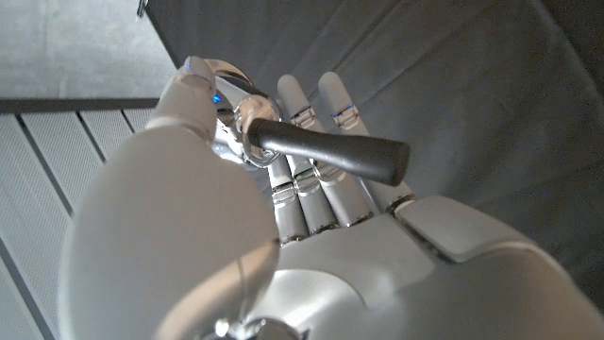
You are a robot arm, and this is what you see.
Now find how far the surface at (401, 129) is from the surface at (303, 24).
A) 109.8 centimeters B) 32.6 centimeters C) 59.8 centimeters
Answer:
B) 32.6 centimeters
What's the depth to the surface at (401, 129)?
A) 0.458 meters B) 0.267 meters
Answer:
A) 0.458 meters
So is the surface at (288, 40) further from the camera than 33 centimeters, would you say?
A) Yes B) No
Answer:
A) Yes
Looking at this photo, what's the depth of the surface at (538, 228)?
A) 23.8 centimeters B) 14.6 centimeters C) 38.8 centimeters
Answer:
C) 38.8 centimeters
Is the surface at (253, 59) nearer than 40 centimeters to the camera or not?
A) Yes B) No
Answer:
B) No
